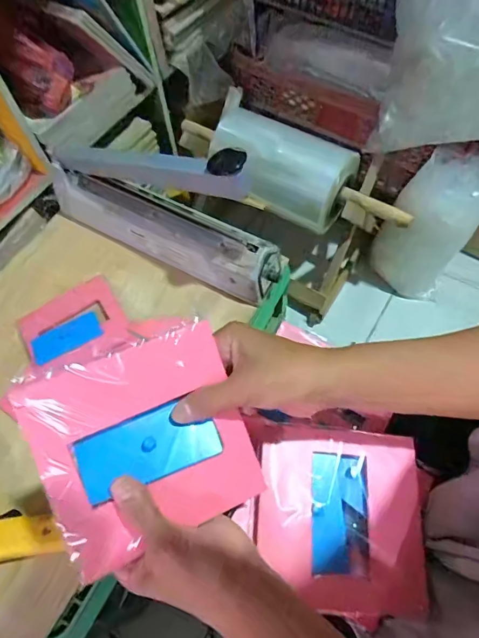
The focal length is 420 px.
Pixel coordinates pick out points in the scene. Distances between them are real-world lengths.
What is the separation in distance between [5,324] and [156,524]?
19.07 inches

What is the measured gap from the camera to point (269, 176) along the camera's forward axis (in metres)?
0.860

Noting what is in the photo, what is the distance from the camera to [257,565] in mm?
291

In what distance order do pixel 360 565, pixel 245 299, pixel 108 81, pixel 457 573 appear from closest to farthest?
pixel 457 573, pixel 360 565, pixel 245 299, pixel 108 81

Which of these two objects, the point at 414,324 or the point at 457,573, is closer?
the point at 457,573

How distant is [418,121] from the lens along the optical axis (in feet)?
2.350

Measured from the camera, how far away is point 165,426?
0.984ft

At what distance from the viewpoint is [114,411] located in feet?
0.940

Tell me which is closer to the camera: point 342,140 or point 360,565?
point 360,565

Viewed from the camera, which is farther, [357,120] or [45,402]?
[357,120]

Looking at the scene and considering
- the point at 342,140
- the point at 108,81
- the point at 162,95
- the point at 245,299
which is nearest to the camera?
the point at 245,299

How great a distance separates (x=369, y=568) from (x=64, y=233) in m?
0.640

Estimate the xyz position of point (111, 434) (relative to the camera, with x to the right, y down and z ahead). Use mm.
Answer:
(-87, 78, 286)

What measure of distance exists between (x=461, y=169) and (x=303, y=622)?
745 mm

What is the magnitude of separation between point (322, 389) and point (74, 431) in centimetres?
17.0

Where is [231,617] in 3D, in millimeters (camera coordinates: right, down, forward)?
(-5, 189, 265)

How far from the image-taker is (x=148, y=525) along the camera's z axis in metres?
0.275

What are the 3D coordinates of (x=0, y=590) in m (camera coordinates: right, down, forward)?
(-0.265, 0.301, 0.466)

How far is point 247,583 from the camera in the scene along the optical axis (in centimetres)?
27.5

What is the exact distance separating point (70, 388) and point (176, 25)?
0.767 m

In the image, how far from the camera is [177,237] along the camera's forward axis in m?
0.616

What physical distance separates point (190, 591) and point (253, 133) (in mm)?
810

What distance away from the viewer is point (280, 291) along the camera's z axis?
0.668m
